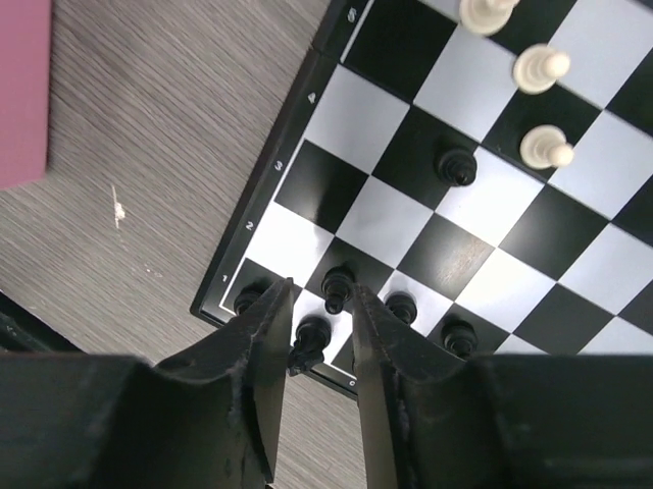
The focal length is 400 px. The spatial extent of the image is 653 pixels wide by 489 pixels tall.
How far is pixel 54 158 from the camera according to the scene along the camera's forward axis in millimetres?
203

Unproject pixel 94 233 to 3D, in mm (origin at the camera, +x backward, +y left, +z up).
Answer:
(-216, 128, 6)

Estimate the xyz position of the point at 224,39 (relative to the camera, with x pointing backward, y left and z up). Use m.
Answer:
(-0.172, 0.045, 0.089)

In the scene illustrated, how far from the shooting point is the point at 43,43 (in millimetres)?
176

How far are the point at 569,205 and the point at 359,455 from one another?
7.48 inches

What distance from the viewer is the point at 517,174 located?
0.16 m

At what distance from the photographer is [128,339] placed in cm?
24.0

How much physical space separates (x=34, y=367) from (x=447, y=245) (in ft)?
0.53

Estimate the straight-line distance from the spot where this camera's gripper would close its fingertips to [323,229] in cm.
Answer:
3.9

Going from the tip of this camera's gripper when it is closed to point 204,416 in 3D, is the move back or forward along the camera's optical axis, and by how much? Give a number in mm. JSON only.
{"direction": "back", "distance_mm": 99}

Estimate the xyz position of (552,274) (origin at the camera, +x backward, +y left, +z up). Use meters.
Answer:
(-0.172, -0.097, -0.013)

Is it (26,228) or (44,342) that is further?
(44,342)

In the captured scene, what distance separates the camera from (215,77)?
178 millimetres

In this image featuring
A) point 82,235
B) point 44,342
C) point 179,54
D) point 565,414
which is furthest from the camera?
point 44,342

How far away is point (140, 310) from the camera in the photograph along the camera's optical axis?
231 millimetres

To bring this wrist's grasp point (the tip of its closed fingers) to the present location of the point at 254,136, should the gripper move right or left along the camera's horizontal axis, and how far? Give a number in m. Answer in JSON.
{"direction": "left", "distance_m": 0.031}

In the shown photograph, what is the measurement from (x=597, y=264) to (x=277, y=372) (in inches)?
5.72

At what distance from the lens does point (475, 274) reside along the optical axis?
0.18m

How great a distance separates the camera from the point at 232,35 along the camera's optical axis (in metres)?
0.17

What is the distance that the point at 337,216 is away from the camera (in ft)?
0.58

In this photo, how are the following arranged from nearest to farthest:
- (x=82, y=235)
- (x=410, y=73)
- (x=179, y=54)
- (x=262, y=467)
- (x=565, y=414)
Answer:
(x=565, y=414) < (x=262, y=467) < (x=410, y=73) < (x=179, y=54) < (x=82, y=235)

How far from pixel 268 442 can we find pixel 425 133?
0.407ft

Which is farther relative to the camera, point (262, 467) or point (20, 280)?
point (20, 280)

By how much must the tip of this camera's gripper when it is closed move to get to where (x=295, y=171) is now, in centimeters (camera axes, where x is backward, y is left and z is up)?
(-2.3, 1.1, 4.9)

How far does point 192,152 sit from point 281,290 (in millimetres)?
99

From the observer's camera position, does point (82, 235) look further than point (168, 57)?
Yes

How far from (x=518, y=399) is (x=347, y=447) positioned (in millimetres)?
244
